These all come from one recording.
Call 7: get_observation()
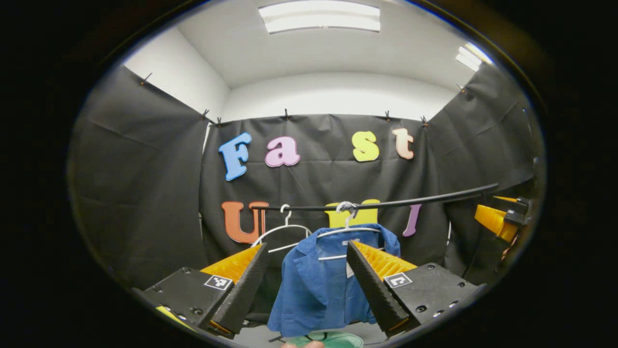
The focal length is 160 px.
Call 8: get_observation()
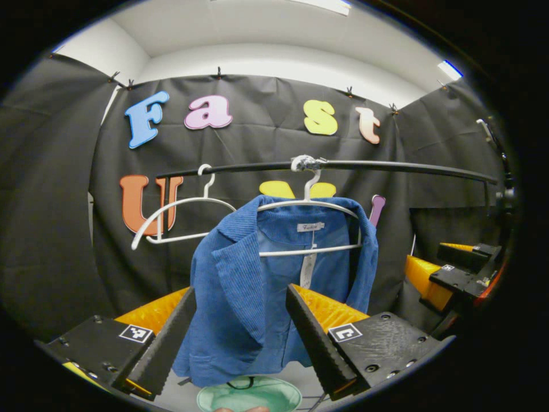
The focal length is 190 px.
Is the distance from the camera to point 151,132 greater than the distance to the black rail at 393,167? yes
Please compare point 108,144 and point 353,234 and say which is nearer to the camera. point 353,234
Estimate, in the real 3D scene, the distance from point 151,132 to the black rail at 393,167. 33.6 inches
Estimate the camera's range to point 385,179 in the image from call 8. 30.1 inches
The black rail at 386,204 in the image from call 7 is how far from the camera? 14.1 inches
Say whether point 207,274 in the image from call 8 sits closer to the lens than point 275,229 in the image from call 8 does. yes
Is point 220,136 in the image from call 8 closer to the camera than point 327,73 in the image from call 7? yes
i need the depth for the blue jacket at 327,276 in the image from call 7 14.5 inches
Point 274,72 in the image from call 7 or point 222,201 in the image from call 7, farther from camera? point 274,72 in the image from call 7
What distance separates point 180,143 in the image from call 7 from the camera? 27.3 inches
